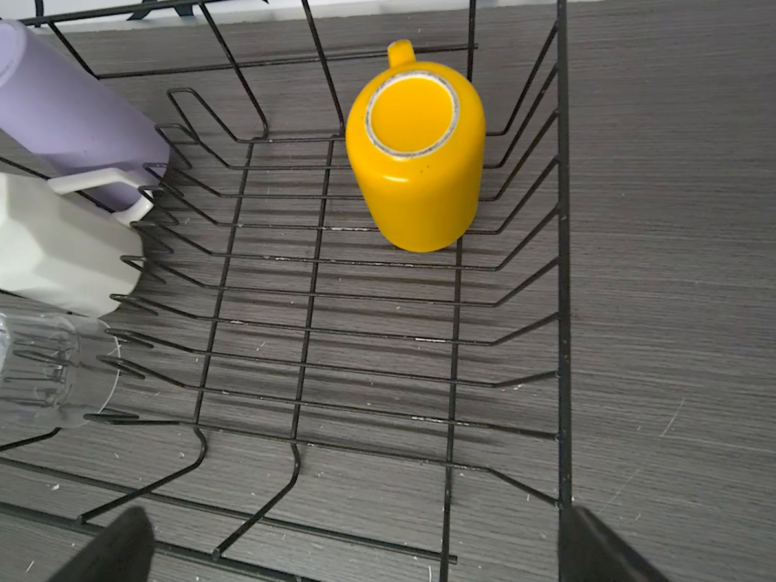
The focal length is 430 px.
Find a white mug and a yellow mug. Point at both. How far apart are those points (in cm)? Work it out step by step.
White mug: at (33, 244), depth ≈ 28.2 cm
Yellow mug: at (417, 112), depth ≈ 23.9 cm
Offset across the image ≈ 25.2 cm
Depth offset = 28.2 - 23.9 = 4.3 cm
Distance = √(offset across the image² + depth offset²) = √(25.2² + 4.3²) = 25.6 cm
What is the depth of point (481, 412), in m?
0.306
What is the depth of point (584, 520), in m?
0.089
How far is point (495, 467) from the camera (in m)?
0.296
